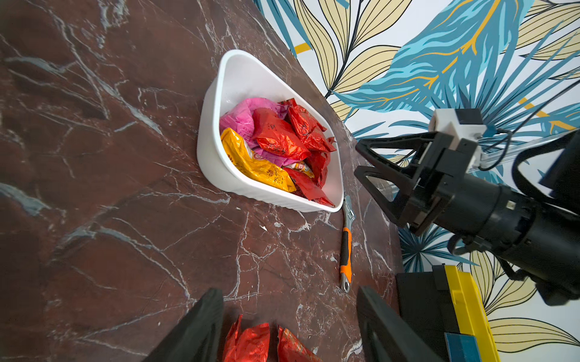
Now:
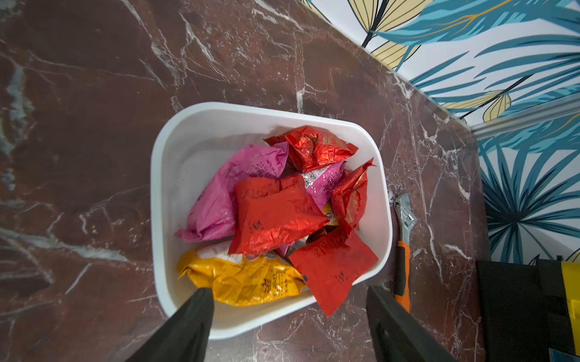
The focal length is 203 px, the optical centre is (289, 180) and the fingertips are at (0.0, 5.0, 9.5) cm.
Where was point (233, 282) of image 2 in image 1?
[248, 164]
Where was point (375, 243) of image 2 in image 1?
[333, 199]
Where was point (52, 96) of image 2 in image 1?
[141, 14]
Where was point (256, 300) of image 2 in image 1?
[263, 176]
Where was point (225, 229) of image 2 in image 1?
[248, 129]
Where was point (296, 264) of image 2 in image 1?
[288, 172]
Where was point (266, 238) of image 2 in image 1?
[277, 137]
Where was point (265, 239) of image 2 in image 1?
[276, 137]
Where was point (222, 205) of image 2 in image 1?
[248, 113]
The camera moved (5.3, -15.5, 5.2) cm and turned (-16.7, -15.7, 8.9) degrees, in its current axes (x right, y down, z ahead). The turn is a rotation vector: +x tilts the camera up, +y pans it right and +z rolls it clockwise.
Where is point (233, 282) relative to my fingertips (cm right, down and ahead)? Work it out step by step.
Same point in image 1: (248, 164)
Lens distortion: small
Without the rotation = (248, 164) rotated by (16.7, 15.7, -8.9) degrees = (297, 105)
Shift in y = 105 - 282 = -177 px
Pixels from centre = 105 - 180 = -75 px
Depth = (focal length * move down - pixels from centre * move ahead) / shift = (203 * (-15.5) - (-75) * 5.2) / (-177) = (-3146.5 - (-390)) / (-177) = -2756.5 / (-177) = 15.6 cm
Right of the camera: about -4.3 cm
Down from the camera: about 7.4 cm
From the fingertips = (right, down, depth) - fingertips = (-4.3, 7.4, 15.6) - (0.0, 5.0, 9.5) = (-4.3, 2.4, 6.1) cm
If I closed now, would that point be between the fingertips? no
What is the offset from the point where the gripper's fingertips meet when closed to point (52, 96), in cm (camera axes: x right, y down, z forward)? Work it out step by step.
Same point in image 1: (141, 14)
Lens distortion: small, but non-square pixels can throw off triangulation
Depth by eye: about 16.2 cm
Right of the camera: about -19.0 cm
Down from the camera: about -6.3 cm
From the fingertips = (right, down, depth) - fingertips = (-19.0, -6.3, 16.2) - (0.0, 5.0, 9.5) = (-19.0, -11.3, 6.7) cm
If I closed now, would that point be between the fingertips? no
